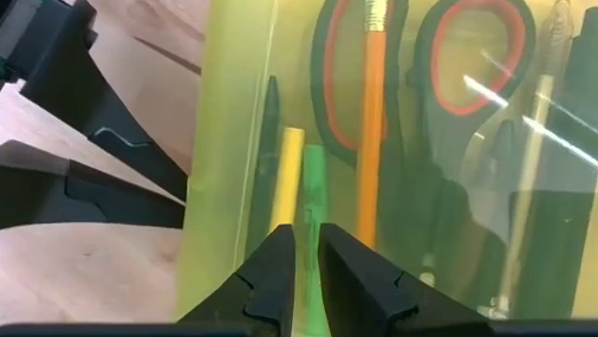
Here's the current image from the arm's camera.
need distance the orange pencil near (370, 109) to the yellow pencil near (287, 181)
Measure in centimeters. About 3.9 cm.
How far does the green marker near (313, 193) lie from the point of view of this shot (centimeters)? About 14.0 cm.
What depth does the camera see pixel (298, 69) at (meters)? About 0.145 m.
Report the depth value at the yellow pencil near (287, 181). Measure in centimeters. About 13.4 cm.
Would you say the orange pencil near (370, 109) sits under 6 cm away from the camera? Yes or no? No.
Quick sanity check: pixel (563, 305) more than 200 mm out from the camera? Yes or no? No.
